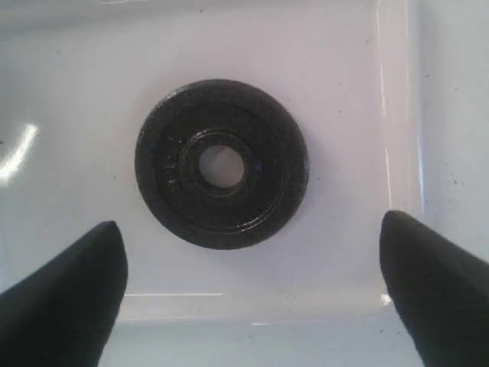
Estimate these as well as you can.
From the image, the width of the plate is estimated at 93mm.
